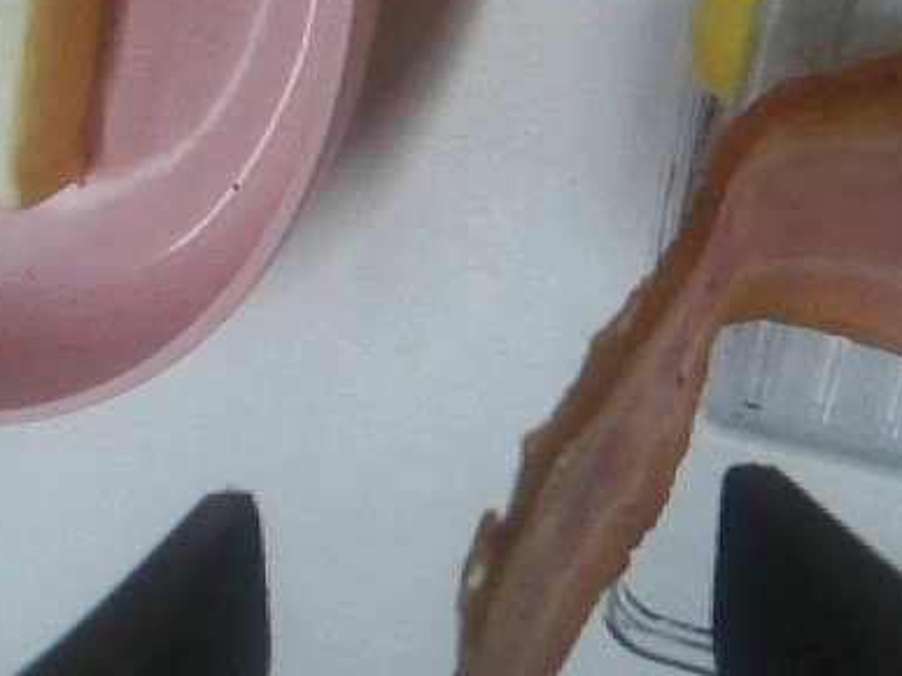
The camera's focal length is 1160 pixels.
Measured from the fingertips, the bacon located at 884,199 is 91mm away.
